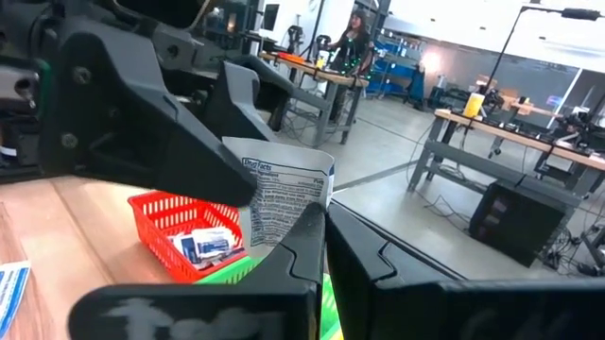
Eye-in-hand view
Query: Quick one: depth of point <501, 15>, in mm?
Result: 4335
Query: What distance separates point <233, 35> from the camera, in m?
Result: 4.276
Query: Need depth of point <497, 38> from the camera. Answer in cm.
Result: 445.1
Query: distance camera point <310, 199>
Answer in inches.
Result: 4.3
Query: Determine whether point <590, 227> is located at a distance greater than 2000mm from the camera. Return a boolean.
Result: true
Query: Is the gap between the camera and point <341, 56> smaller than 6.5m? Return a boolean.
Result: true
